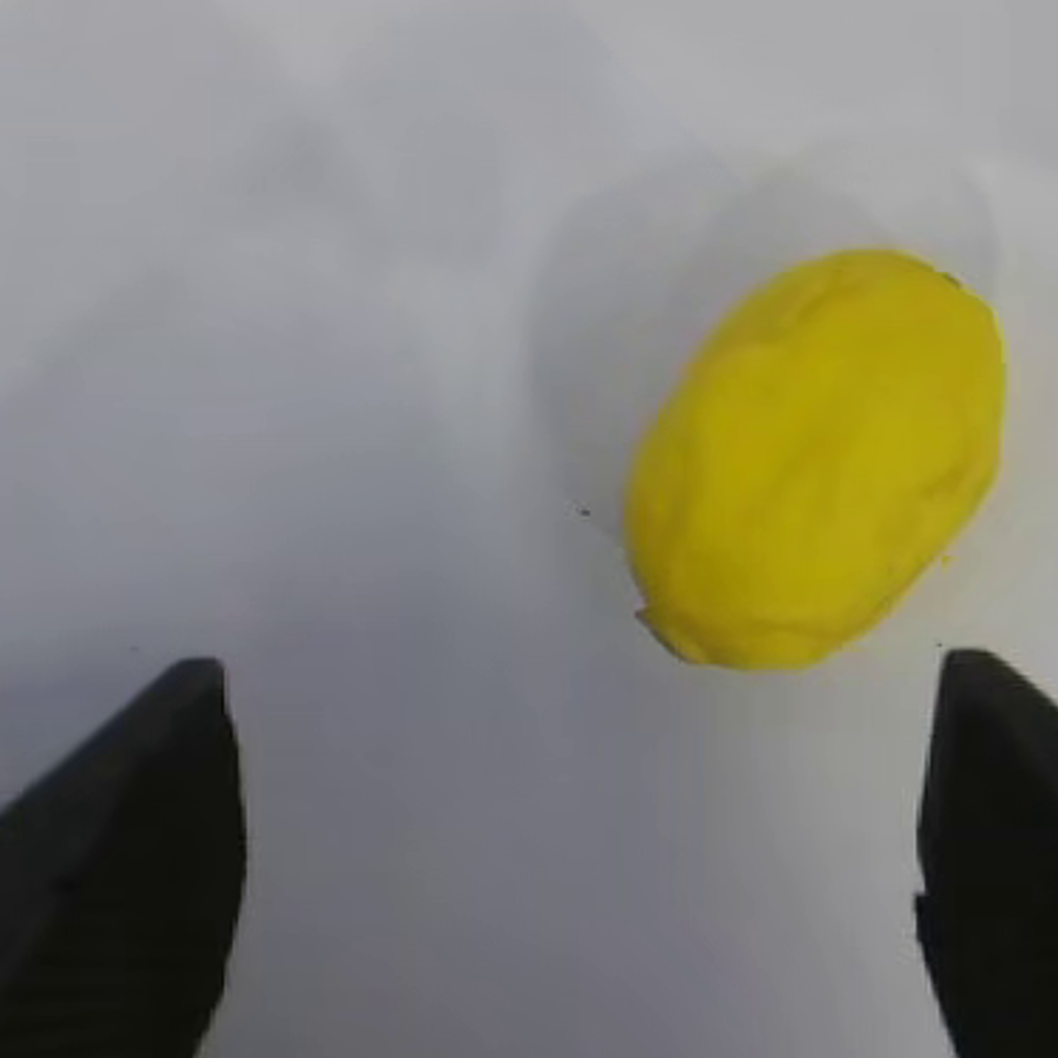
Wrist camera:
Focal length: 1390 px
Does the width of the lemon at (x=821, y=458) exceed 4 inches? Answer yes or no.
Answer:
no
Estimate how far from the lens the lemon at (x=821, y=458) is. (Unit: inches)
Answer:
8 inches
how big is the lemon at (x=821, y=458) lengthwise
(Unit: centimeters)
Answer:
7 centimeters
